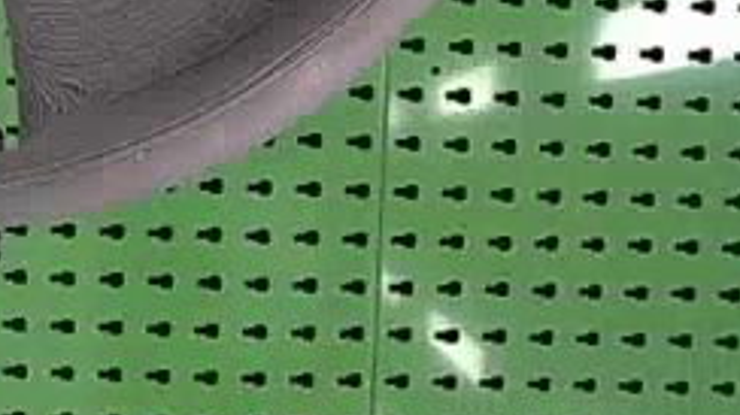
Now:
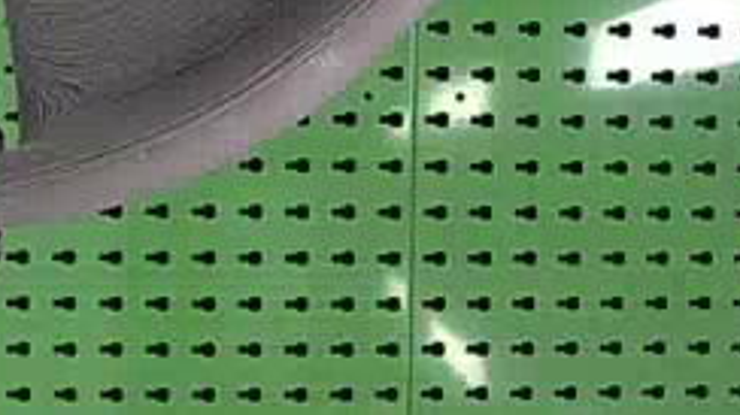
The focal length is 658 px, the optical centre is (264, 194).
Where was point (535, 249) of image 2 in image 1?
[511, 234]
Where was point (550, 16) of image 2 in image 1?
out of view
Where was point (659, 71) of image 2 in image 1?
[648, 48]
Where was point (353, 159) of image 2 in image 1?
[321, 133]
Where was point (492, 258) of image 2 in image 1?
[466, 242]
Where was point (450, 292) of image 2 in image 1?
[420, 276]
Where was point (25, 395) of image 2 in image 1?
out of view
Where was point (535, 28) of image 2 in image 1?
[517, 0]
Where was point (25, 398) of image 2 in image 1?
out of view
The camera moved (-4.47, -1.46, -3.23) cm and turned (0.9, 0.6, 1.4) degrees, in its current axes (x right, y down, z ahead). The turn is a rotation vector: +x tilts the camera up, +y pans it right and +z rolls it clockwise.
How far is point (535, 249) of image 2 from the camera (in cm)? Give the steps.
In image 1: (511, 234)
Lens distortion: small
With the camera's turn undone = (511, 234) rotated by (-0.9, -0.6, -1.4) degrees = (504, 238)
Parallax in x = 504 - 535 = -31 px
Pixels from centre = 504 - 264 = 240 px
Depth = (focal length × move right - pixels from centre × move ahead) / parallax = (658 × (-4.47) - 240 × (-3.23)) / (-31) = (-2941.26 - (-775.2)) / (-31) = -2166.06 / (-31) = 69.9 cm
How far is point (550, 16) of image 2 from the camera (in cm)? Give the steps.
In image 1: out of view, so can't triangulate
Depth ≈ 70.2 cm
